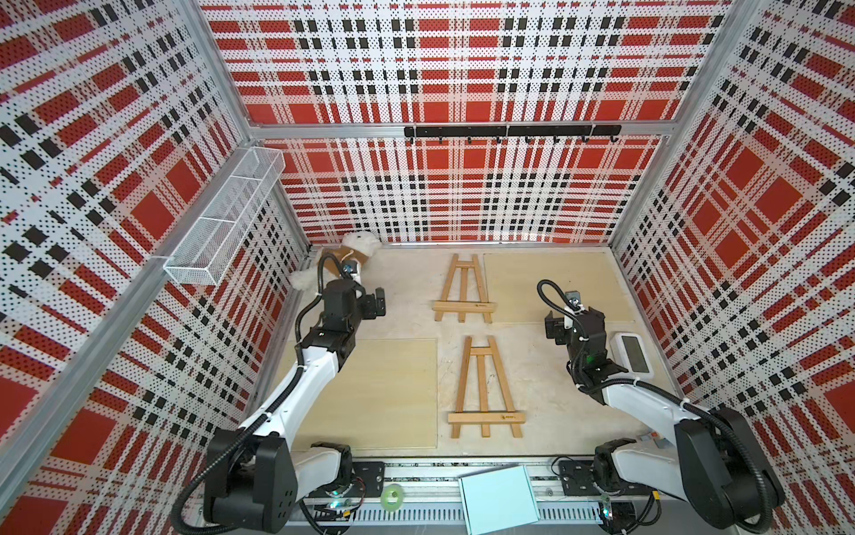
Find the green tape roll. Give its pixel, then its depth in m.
(396, 488), 0.741 m
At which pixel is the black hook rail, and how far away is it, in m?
(527, 131), 0.901 m
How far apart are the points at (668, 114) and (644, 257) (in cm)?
43.4
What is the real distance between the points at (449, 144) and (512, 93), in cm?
21.9
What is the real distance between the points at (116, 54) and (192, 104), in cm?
17.0
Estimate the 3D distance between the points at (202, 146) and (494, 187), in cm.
80.9
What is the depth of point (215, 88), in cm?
80.8
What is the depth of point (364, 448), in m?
0.792
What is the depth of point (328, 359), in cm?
56.0
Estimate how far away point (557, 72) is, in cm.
82.0
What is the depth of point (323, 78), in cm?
82.8
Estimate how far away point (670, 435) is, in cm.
48.7
